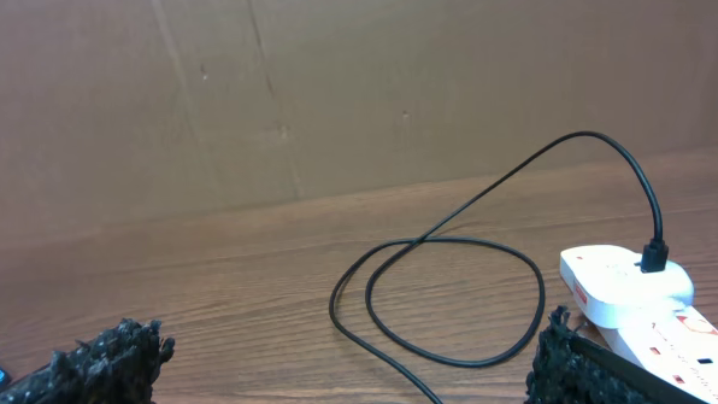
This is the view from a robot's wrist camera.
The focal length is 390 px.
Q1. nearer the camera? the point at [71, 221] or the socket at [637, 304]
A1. The socket at [637, 304].

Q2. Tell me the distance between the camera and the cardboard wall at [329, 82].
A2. 22.8 inches.

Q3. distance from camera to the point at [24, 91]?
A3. 24.3 inches.

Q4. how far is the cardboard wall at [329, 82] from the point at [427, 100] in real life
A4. 5.8 inches.

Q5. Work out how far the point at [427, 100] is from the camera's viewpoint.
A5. 22.8 inches.

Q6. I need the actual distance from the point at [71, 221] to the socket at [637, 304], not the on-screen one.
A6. 33.8 inches.

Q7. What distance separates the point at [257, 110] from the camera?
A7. 23.8 inches.

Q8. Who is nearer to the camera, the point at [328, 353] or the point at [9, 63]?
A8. The point at [328, 353].

